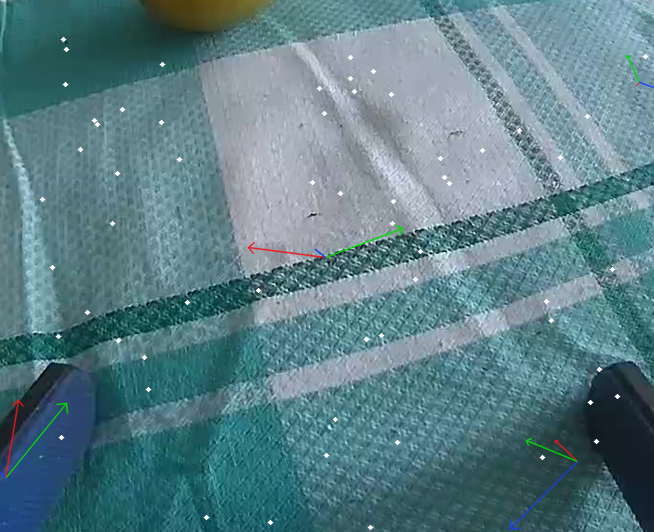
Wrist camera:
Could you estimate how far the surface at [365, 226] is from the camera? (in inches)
Approx. 5.2 in.

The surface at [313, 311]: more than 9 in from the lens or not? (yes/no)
No.

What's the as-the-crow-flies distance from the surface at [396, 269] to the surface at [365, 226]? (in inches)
Approx. 0.5 in.

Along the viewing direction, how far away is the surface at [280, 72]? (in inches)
Approx. 6.3 in.

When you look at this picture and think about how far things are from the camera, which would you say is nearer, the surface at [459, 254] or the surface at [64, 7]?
The surface at [459, 254].

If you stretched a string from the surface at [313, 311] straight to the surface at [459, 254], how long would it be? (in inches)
Approx. 1.4 in.

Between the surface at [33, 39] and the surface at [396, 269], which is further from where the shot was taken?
The surface at [33, 39].

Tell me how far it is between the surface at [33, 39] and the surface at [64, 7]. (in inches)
Approx. 0.8 in.

